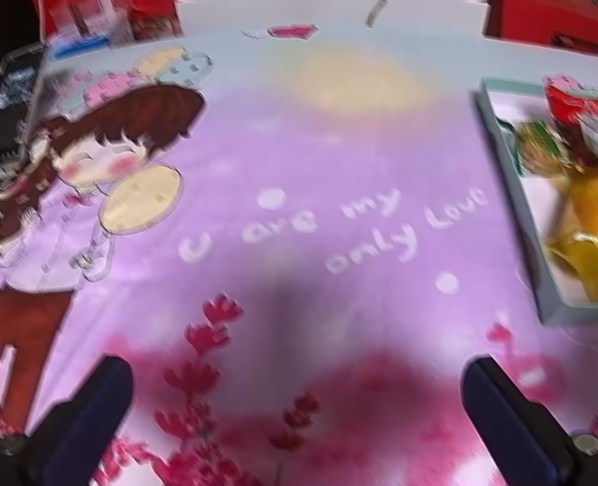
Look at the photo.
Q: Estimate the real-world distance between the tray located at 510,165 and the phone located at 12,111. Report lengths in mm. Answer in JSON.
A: {"answer_mm": 468}
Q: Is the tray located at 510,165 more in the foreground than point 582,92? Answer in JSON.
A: {"answer": true}
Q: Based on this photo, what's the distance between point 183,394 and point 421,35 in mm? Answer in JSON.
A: {"answer_mm": 449}
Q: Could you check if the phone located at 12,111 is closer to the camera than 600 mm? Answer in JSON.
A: {"answer": true}
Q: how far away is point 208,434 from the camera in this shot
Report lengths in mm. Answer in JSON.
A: {"answer_mm": 184}
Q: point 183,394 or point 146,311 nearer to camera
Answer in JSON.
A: {"answer": "point 183,394"}
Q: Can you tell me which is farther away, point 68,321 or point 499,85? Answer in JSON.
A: {"answer": "point 499,85"}
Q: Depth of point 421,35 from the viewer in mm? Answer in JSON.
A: {"answer_mm": 413}
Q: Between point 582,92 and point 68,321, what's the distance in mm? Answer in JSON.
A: {"answer_mm": 541}
